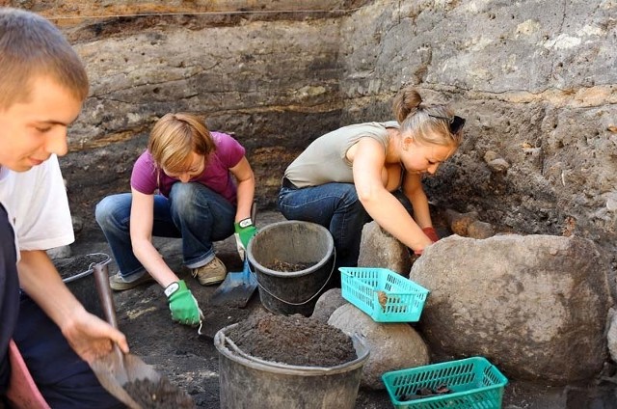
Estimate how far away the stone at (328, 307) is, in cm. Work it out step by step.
Opposite edges: (311, 317), (340, 289)
True span: about 16.8 cm
Span in the image = sqrt((340 - 311)^2 + (317 - 289)^2) = 40 px
Focal length: about 600 px
Distance = focal length * true span / span in the image = 600 * 16.8 / 40 = 252.0 cm
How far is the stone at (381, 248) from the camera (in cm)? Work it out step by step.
Opposite edges: (359, 247), (412, 258)
True span: about 22.2 cm
Span in the image = sqrt((412 - 359)^2 + (258 - 247)^2) = 54 px
Distance = focal length * true span / span in the image = 600 * 22.2 / 54 = 246.7 cm
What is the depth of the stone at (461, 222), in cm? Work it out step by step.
Opposite edges: (445, 219), (478, 219)
True span: about 15.6 cm
Span in the image = 478 - 445 = 33 px
Distance = focal length * true span / span in the image = 600 * 15.6 / 33 = 283.6 cm
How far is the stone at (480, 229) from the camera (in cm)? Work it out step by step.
Opposite edges: (467, 230), (494, 230)
True span: about 12.1 cm
Span in the image = 494 - 467 = 27 px
Distance = focal length * true span / span in the image = 600 * 12.1 / 27 = 268.9 cm
